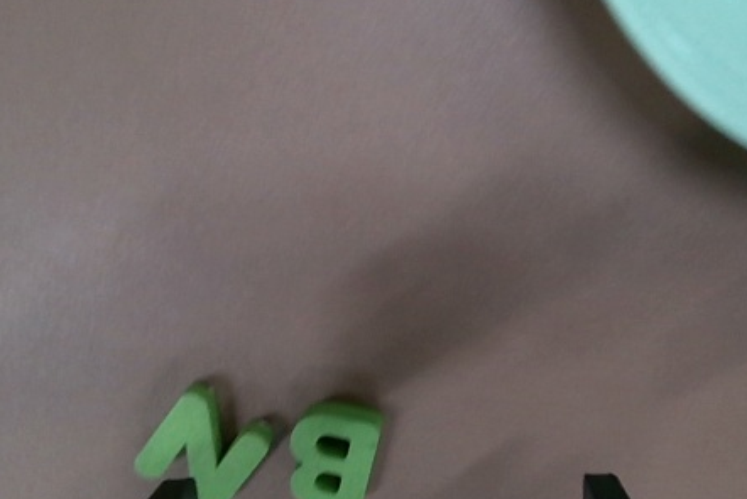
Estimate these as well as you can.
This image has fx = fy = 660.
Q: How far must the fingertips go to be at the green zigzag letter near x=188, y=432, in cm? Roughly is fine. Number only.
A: 6
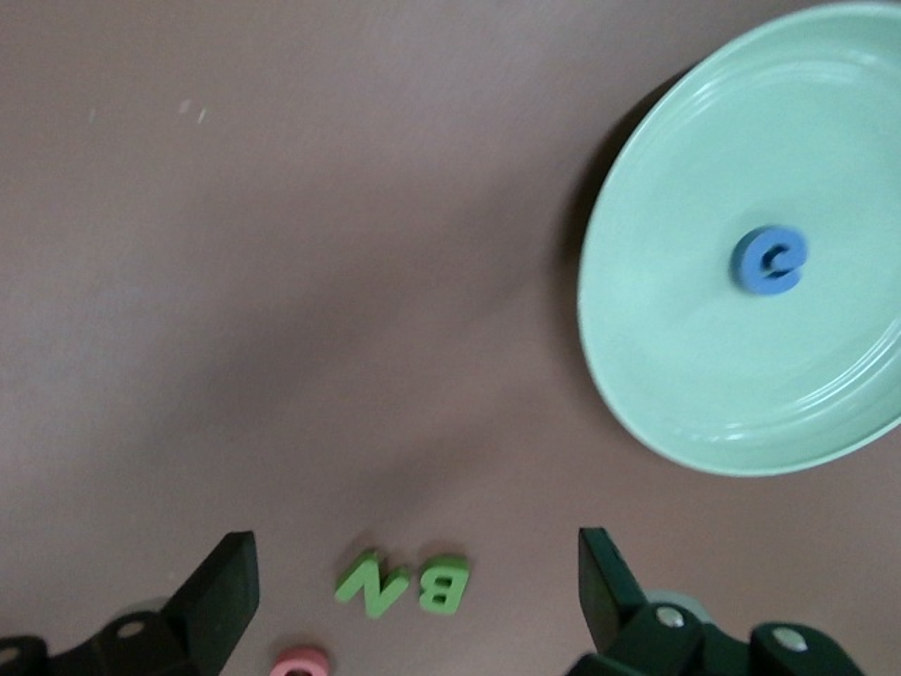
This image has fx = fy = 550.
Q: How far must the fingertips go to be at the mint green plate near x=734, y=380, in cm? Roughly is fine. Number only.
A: 18
